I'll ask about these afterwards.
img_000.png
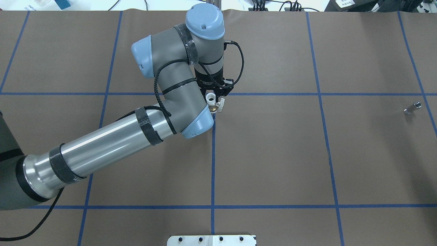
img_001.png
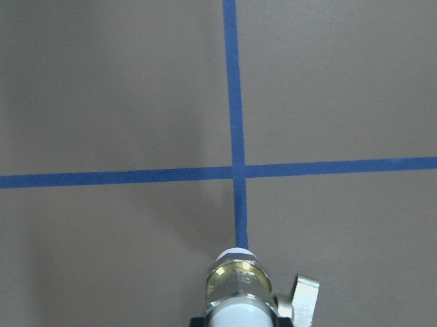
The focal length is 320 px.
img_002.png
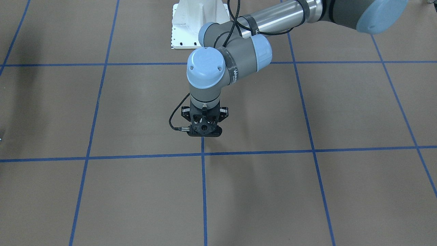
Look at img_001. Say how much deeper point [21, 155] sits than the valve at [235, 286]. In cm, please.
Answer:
7.8 cm
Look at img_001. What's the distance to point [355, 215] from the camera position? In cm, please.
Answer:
25.6 cm
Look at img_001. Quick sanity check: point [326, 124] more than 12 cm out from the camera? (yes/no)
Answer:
Yes
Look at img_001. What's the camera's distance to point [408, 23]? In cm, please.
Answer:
24.5 cm
